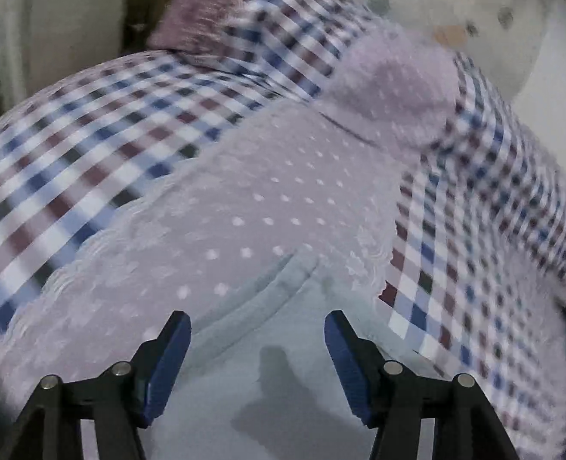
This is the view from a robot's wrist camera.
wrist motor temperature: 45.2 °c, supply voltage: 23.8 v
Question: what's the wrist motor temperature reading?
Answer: 45.2 °c

Question: what is distance of the spot at (58, 191) to the camera
Answer in centimetres. Format: JSON
Answer: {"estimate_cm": 16.3}

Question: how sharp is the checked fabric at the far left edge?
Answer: blurry, out of focus

Question: Which is closer to the camera if you compare pixel (327, 146) and pixel (113, 208)? Format: JSON
Answer: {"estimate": "pixel (113, 208)"}

Question: Next: pixel (182, 199) or pixel (154, 63), which is closer to the camera? Format: JSON
Answer: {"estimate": "pixel (182, 199)"}

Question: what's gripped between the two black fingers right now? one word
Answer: nothing

Question: how far away is the pale grey-blue garment at (261, 402) from the camera in this shot
Answer in centimetres. Format: JSON
Answer: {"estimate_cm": 13.1}

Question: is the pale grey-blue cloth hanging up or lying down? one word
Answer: lying

